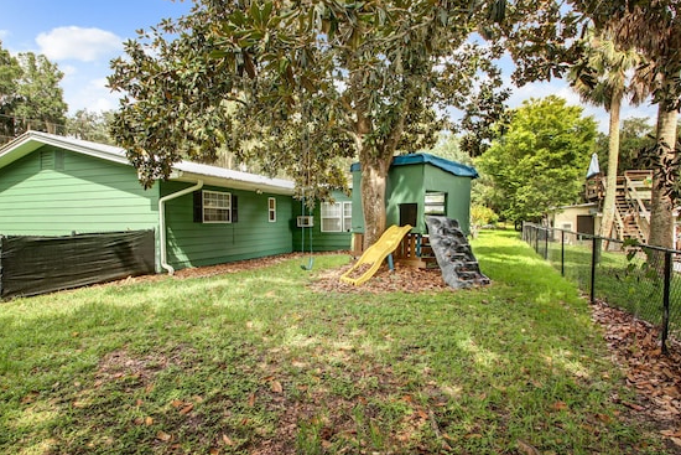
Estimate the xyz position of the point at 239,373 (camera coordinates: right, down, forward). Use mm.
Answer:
(-932, 1344, 3173)

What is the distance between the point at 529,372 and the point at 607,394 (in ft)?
1.83

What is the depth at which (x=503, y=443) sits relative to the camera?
226 centimetres

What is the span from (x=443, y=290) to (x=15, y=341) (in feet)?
20.2

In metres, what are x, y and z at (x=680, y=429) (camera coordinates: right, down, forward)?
(2.29, 1.36, 2.41)

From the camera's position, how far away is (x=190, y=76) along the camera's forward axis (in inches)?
150

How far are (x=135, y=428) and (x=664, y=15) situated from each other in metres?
4.98

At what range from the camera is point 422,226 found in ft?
27.4

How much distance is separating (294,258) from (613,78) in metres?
13.2

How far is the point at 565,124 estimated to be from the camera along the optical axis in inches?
885

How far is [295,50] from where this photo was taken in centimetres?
260

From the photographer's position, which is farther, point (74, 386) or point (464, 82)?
point (464, 82)

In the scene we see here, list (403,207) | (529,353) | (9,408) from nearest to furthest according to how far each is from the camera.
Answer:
(9,408) < (529,353) < (403,207)

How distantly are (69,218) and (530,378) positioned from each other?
11.3m

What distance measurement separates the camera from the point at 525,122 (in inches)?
908

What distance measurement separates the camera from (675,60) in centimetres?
323

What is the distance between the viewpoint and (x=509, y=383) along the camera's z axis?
3.00 m

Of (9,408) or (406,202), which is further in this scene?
(406,202)

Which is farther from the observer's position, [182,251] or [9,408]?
[182,251]

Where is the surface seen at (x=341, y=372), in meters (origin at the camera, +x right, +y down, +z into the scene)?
(0.00, 1.34, 3.22)

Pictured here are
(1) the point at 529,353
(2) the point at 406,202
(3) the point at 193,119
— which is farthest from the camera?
(2) the point at 406,202

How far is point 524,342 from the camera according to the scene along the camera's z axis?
3.89m

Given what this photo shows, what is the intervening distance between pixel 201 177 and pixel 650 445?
29.1ft
